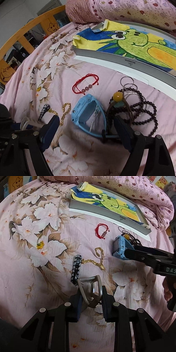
Tell me how far into the scene the dinosaur drawing at 112,205 sits, measured from the camera. In meters, please. A rough figure will do. Answer: 0.30 metres
Tell me how far into the scene the point at 41,289 sits, measured from the camera. In meters, please. A rough figure will do. Answer: 0.12 metres
Depth reading at the point at 94,278? In meters, please. A rough figure will do. Answer: 0.12 metres
What is the depth value of the point at 34,289? In meters, please. A rough figure will do. Answer: 0.11 metres
Depth to the point at 91,204, please. In meters, please. A rough figure will do. Answer: 0.20 metres
in the picture how much farther away the point at 45,210 is than the point at 38,231
In meters, please. A rough figure will do. Answer: 0.03 metres
How far does the point at 35,274 lie from the point of view of this shot? In meters, please. A rough figure will do. Answer: 0.12 metres
How much distance lies between the dinosaur drawing at 112,205 and the point at 91,204, point to point? In meters, please. A rough figure will do. Answer: 0.16 metres
